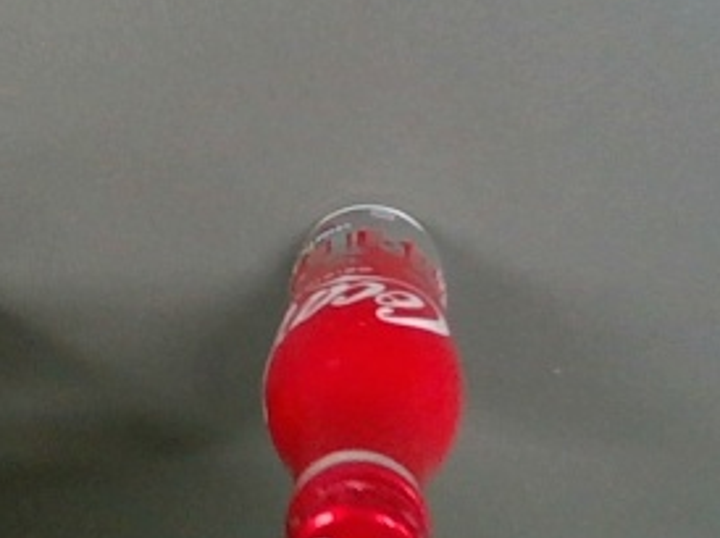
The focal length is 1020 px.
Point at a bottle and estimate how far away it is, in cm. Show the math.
Position in the image: (363, 397)
Endpoints: (266, 414), (461, 414)
Size in pixels = 461 - 266 = 195 px
Real size ≈ 4.8 cm
Depth = focal length × real size / size in pixels = 1020 × 4.8 / 195 = 25.1 cm
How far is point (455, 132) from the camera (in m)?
0.35
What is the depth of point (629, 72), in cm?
34.3
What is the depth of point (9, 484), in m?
0.39
